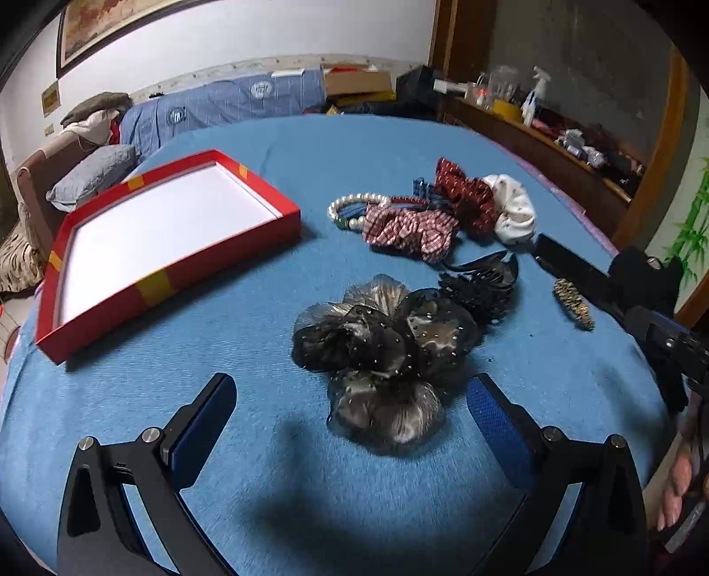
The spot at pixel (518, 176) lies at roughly 0.450 m from the camera.
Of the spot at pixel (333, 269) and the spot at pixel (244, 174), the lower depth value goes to the spot at pixel (333, 269).
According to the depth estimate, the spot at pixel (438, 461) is 0.124 m from the camera.
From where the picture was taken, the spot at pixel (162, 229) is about 0.235 m away.
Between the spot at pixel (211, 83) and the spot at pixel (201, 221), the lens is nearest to the spot at pixel (201, 221).
